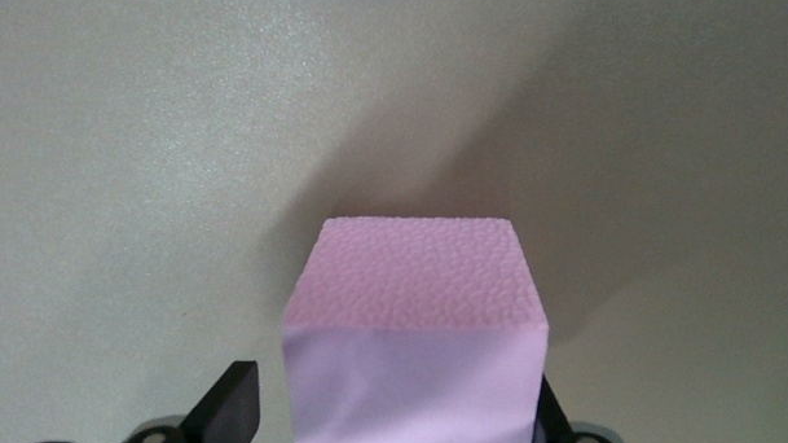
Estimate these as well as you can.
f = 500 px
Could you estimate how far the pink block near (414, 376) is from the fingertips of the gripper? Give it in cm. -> 5.9
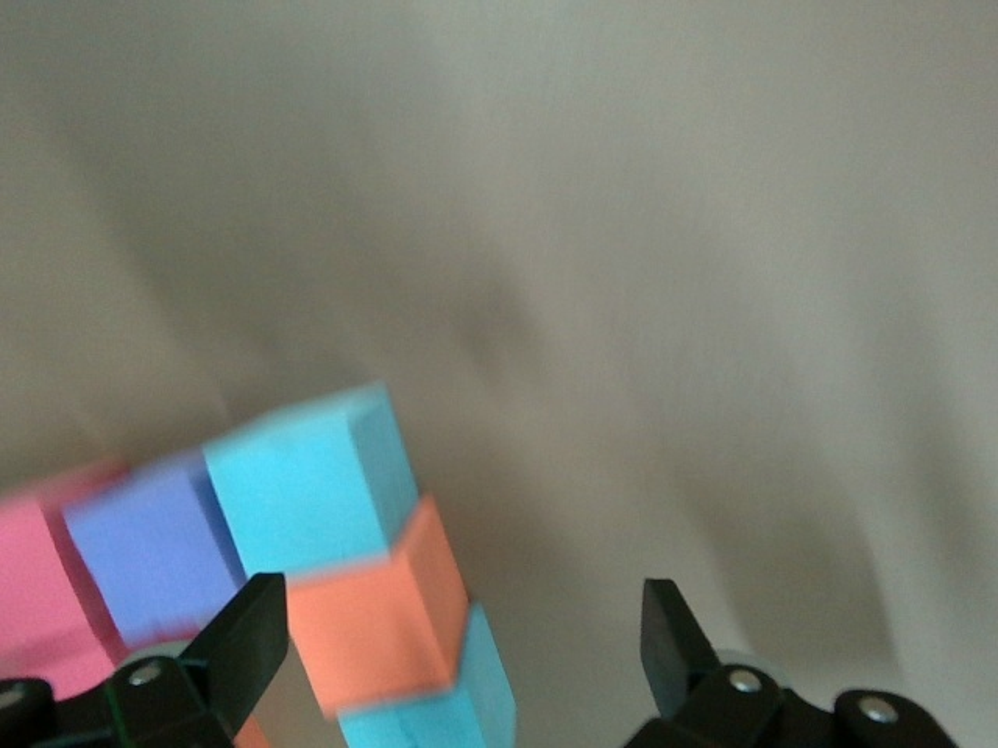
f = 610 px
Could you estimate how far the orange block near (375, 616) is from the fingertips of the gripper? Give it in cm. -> 9.2
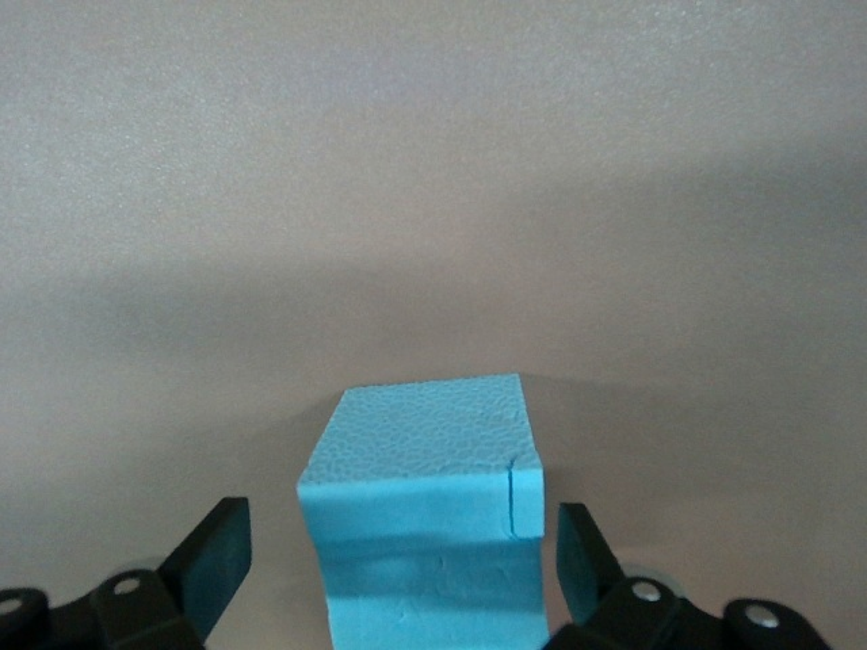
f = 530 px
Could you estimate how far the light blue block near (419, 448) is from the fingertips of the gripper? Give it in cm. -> 4.3
